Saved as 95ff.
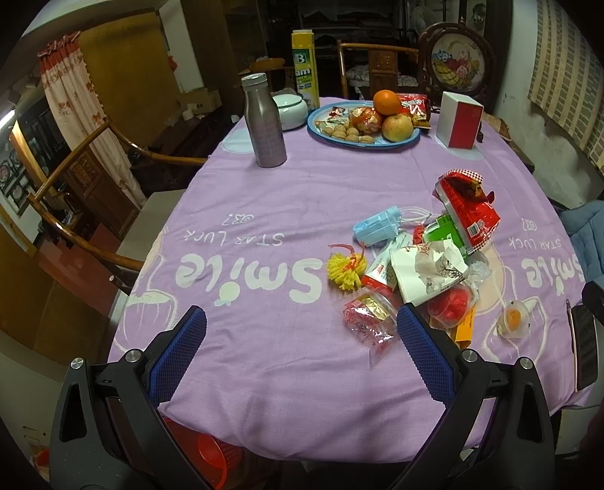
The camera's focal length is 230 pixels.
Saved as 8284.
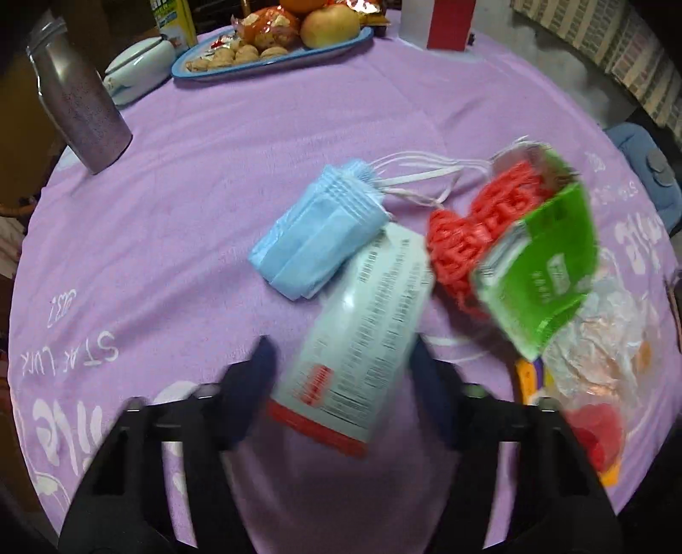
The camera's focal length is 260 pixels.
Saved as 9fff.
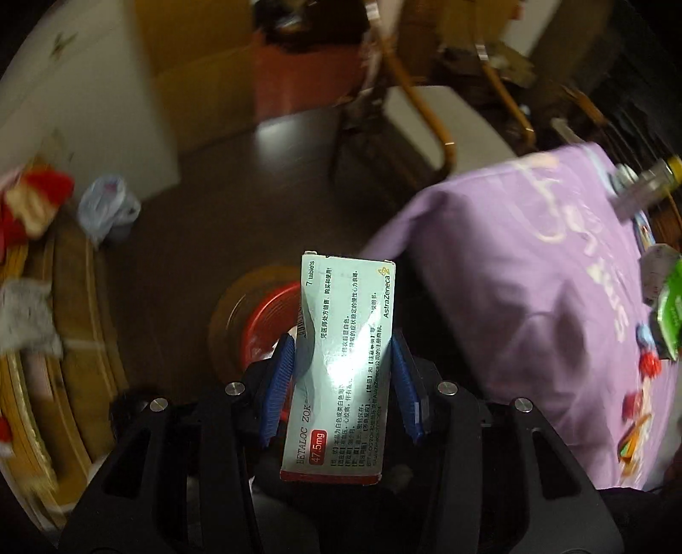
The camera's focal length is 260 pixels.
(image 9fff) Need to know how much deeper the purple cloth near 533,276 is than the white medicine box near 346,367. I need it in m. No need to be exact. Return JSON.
{"result_m": 0.08}
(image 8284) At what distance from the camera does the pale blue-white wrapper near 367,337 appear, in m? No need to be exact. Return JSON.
{"result_m": 0.12}
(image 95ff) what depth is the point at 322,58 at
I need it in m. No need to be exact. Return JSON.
{"result_m": 2.53}
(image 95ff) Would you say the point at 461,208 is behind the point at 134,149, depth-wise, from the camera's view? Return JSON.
{"result": false}
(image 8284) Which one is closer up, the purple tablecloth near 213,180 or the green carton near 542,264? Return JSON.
{"result": "green carton"}
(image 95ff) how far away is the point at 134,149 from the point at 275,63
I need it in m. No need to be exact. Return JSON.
{"result_m": 1.56}
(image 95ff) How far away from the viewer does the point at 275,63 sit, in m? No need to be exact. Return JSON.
{"result_m": 1.64}
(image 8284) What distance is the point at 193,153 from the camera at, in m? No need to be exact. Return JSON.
{"result_m": 0.18}
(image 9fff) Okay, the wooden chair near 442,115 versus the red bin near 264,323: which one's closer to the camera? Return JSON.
{"result": "red bin"}
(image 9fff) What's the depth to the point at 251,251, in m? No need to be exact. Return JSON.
{"result_m": 0.95}
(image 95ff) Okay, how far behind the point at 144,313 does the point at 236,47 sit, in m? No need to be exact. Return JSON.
{"result_m": 1.40}
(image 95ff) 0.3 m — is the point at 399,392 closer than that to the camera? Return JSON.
{"result": true}
